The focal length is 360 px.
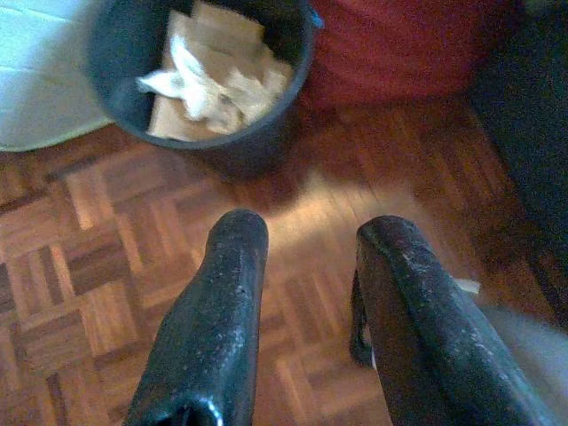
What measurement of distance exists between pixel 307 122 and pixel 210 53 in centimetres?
22.6

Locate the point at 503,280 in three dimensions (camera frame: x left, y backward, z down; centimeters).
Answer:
(-38.9, -62.7, 12.1)

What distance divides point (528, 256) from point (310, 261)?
38.9 cm

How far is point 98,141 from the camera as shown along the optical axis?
29.29 inches

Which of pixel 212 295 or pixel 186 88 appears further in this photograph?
pixel 186 88

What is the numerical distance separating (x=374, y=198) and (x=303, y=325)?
0.879 feet

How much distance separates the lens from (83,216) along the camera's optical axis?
724 mm

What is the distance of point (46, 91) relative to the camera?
1.986 ft

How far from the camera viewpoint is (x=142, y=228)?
2.320 feet

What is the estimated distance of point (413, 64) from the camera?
0.60 metres

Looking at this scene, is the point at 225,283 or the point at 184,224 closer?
the point at 225,283

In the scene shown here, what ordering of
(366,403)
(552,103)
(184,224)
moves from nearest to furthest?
(552,103) → (366,403) → (184,224)

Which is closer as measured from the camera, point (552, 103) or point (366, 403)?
point (552, 103)

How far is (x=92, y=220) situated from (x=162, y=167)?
0.584 feet

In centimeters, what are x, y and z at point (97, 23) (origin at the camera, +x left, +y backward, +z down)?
(25.0, -47.7, -25.3)

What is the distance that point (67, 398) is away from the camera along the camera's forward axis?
67.3cm

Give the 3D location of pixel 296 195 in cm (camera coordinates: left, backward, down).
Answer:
(-2.4, -68.3, -3.1)

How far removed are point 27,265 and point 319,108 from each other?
665mm

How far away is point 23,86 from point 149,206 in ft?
0.92

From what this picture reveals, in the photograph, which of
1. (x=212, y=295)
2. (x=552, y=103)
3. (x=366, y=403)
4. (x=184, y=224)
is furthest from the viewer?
(x=184, y=224)

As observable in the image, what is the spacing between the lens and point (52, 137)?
727mm

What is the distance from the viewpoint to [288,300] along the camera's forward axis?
2.147 feet

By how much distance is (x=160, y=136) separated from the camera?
560 millimetres
